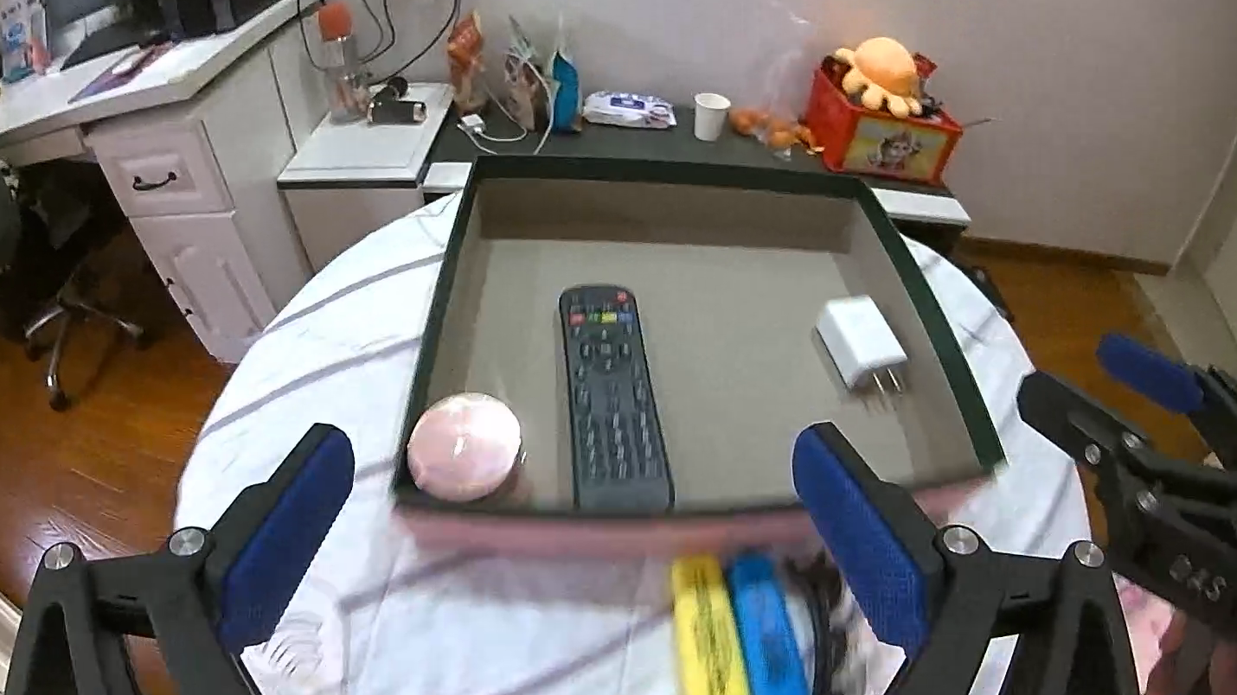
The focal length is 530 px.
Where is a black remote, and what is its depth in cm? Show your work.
Location: (615, 389)
Endpoints: (567, 403), (654, 396)
Apparent size = √((654 - 567)² + (403 - 396)²) = 87 px
Physical size ≈ 4.3 cm
Depth = focal length · physical size / apparent size = 530 · 4.3 / 87 = 26.2 cm
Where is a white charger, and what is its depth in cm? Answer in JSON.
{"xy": [859, 341], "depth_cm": 27.2}
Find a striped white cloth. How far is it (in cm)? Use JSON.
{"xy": [452, 657], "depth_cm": 17.6}
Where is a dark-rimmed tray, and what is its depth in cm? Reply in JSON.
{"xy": [669, 170], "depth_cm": 34.3}
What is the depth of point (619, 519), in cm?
18.1
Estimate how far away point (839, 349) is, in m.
0.281
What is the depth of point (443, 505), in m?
0.181
